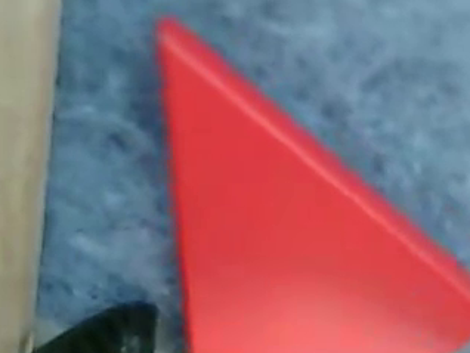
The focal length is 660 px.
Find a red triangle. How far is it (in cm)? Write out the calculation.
Position in the image: (322, 302)
Endpoints: (181, 264), (429, 240)
Size in pixels = √((429 - 181)² + (264 - 240)²) = 249 px
True size ≈ 3.7 cm
Distance = focal length · true size / size in pixels = 660 · 3.7 / 249 = 9.8 cm
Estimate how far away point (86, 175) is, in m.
0.10
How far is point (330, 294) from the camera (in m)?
0.10
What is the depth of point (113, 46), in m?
0.09
